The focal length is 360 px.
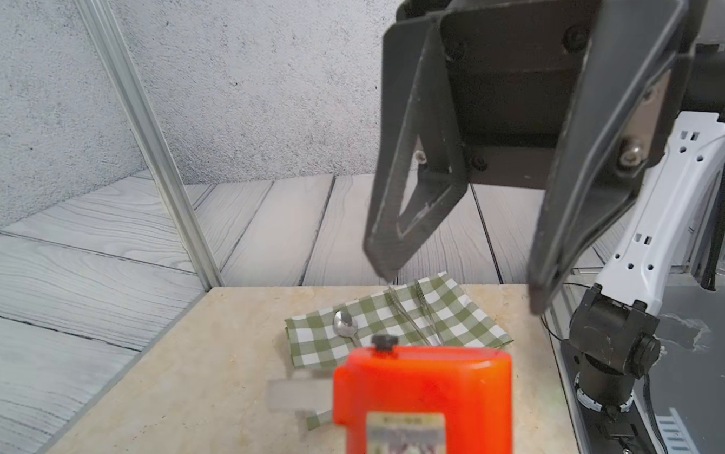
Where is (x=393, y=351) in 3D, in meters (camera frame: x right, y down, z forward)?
(0.007, 0.025, 0.073)

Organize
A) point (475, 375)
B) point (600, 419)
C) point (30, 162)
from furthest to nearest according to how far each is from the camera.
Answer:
1. point (30, 162)
2. point (600, 419)
3. point (475, 375)

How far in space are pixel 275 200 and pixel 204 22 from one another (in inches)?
11.53

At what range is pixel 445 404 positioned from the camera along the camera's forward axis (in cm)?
6.1

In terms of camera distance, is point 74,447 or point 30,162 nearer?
point 74,447

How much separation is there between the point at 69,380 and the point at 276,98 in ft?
1.709

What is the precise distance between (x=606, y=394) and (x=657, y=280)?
14.1cm

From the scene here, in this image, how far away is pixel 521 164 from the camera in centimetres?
14.8

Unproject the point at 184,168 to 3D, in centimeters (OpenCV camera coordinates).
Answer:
(-35.4, -10.4, 82.4)

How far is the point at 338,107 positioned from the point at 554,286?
63.6cm

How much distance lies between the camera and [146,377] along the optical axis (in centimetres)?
60.3

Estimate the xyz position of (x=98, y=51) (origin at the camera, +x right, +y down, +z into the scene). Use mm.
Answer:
(-418, -259, 701)

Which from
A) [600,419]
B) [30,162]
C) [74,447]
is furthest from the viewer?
[30,162]

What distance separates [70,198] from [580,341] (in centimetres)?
78.1

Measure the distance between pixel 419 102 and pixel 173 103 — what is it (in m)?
0.757

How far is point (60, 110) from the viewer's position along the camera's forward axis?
65.9cm

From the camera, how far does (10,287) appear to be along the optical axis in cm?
56.4

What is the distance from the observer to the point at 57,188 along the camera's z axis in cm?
65.2

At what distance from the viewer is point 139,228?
745 mm

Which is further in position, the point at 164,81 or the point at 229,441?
the point at 164,81

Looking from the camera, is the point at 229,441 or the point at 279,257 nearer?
the point at 229,441

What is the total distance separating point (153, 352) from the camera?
0.657 meters

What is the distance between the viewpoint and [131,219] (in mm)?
735
